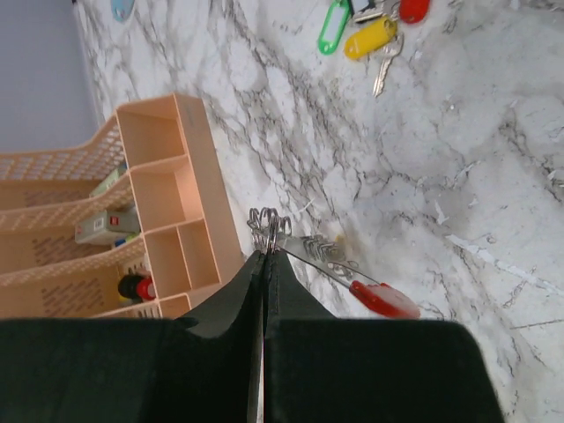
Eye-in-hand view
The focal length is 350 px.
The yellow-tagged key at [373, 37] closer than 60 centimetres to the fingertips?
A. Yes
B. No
A
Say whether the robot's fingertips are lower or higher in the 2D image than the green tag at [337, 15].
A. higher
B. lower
B
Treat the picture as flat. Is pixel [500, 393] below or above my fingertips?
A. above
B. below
B
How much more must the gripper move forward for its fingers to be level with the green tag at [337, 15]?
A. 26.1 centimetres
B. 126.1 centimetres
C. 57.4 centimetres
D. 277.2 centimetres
A
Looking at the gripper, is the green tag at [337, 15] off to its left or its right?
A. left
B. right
B
